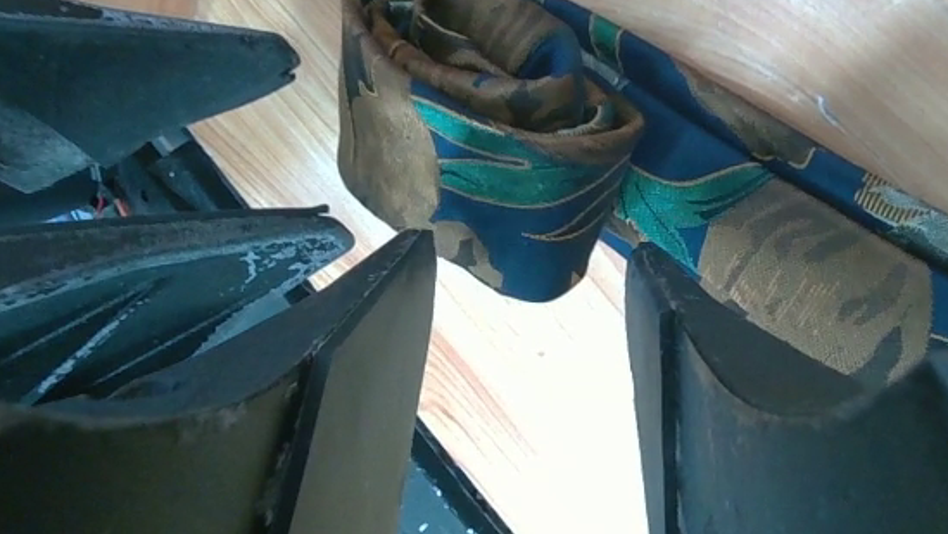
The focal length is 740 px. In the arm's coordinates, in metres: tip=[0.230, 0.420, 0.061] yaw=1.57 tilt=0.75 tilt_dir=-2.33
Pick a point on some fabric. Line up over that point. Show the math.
Fabric: pixel (539, 142)
Spot straight below the gripper: (536, 242)
Error right in the picture ~ 0.004 m
Error up in the picture ~ 0.023 m
Picture right, in the arm's axes = (cos(yaw), sin(yaw)) = (cos(1.57), sin(1.57)) = (0.001, 1.000)
Picture up, in the arm's axes = (-sin(yaw), cos(yaw)) = (-1.000, 0.001)
Move = error right * picture right + error up * picture up = 0.004 * (0.001, 1.000) + 0.023 * (-1.000, 0.001) = (-0.023, 0.004) m
New position = tip + move = (0.230, 0.420) + (-0.023, 0.004) = (0.207, 0.424) m
Distance to move = sqrt((-0.023)**2 + 0.004**2) = 0.023 m
Lined up to begin with (within 0.02 m)? 0.023 >= 0.02, so no
